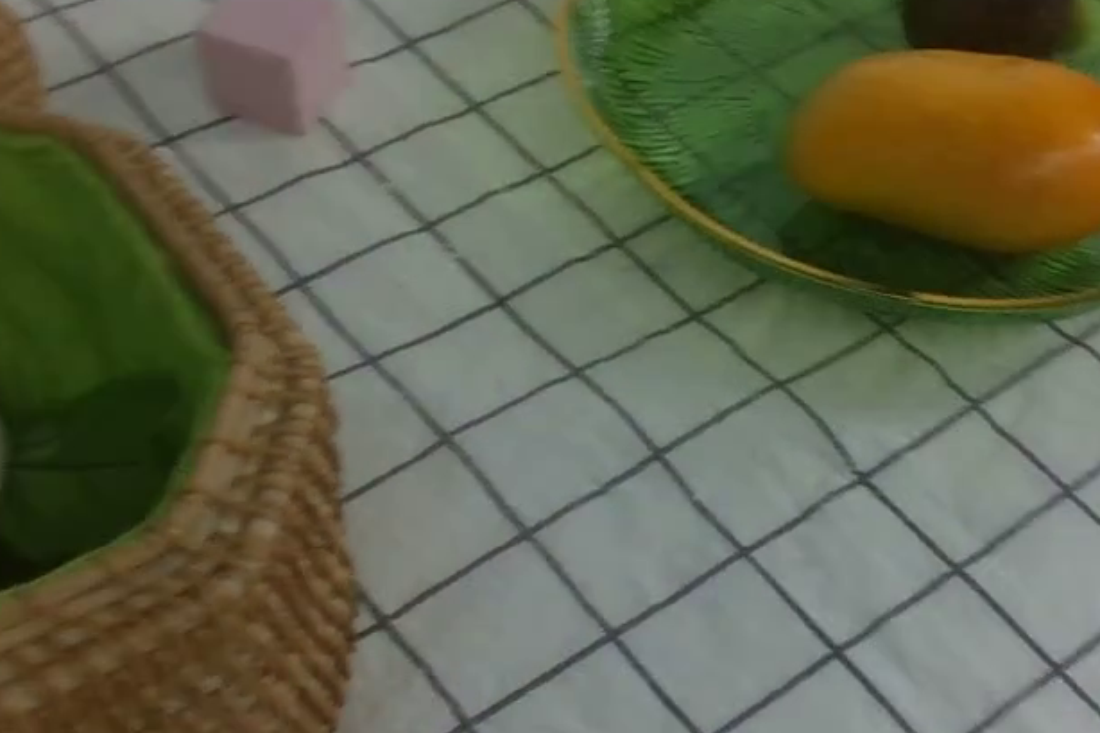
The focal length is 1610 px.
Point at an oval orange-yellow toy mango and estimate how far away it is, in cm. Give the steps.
Position in the image: (984, 151)
Opposite edges: (959, 243), (990, 54)
Size in the image = sqrt((990 - 959)^2 + (243 - 54)^2) = 192 px
True size ≈ 6.0 cm
Depth = focal length * true size / size in the image = 1610 * 6.0 / 192 = 50.3 cm
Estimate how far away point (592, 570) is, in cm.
46.2
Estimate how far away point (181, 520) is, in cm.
31.4
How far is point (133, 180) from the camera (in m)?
0.368
